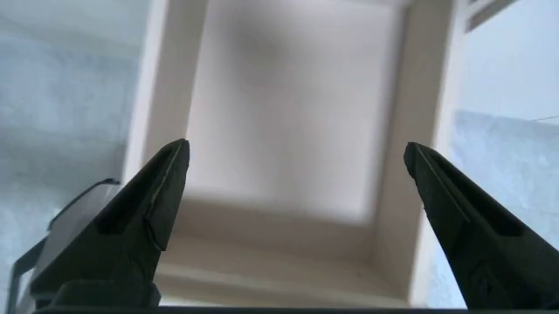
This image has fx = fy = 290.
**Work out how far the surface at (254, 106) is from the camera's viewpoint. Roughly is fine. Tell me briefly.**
Somewhere near 0.47 metres.

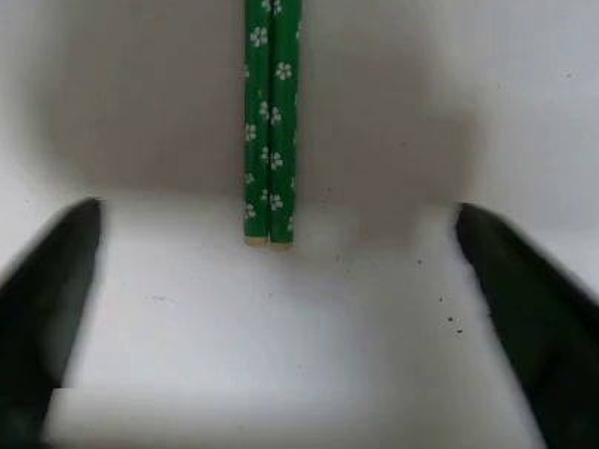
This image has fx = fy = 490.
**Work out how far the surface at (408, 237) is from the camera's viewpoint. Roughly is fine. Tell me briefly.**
Somewhere near 0.16 metres.

